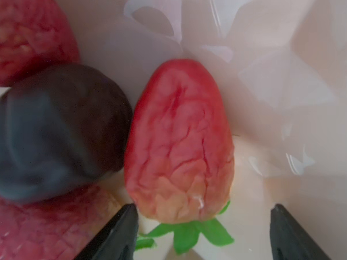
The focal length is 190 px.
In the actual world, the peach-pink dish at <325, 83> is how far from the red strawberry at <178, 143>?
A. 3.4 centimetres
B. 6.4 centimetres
B
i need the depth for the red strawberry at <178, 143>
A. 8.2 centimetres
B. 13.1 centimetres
A
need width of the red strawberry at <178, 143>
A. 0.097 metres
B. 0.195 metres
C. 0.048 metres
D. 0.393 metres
C
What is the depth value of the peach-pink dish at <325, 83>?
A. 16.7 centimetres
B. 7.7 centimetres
B
